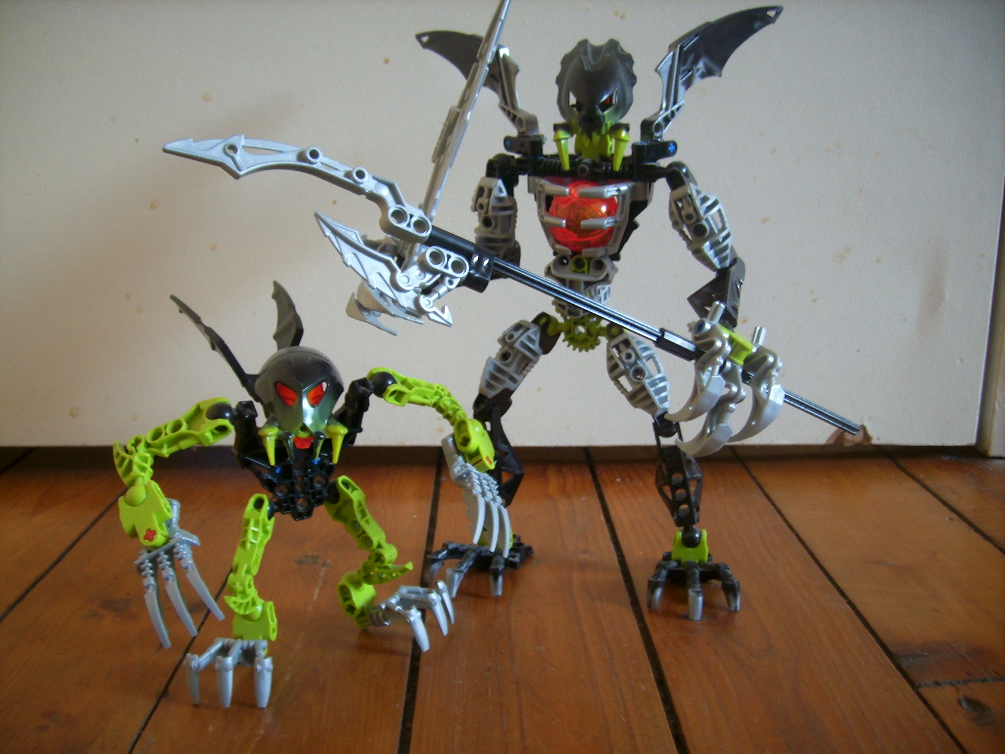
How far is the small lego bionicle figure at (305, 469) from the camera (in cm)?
37.7
